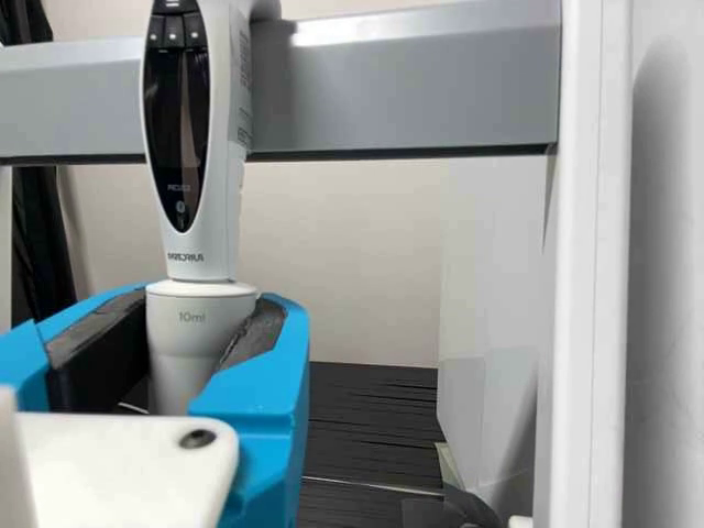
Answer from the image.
Of the surface at (x=89, y=312) and the surface at (x=350, y=78), is the latter farther from the camera?
=> Yes.
dist the surface at (x=68, y=39) to the surface at (x=338, y=86)?
=> 105.5 cm.
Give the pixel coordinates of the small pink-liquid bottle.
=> No small pink-liquid bottle in this image.
Give a pixel on the pipette, and its distance along the optical axis in centimetres.
=> (x=198, y=165), 11.5 cm
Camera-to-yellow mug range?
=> Not in view.
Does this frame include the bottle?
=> No.
